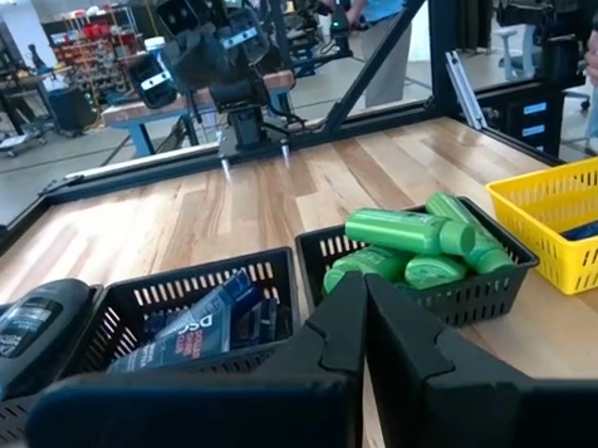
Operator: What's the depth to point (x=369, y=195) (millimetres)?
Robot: It's roughly 532 millimetres from the lens.
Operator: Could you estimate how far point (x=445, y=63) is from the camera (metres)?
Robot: Depth: 0.715 metres.
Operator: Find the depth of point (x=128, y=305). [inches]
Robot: Estimated at 13.8 inches.
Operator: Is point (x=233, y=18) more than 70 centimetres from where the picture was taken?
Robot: No
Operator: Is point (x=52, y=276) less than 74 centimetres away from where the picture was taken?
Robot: Yes
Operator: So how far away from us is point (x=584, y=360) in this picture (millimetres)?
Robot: It's 248 millimetres away.
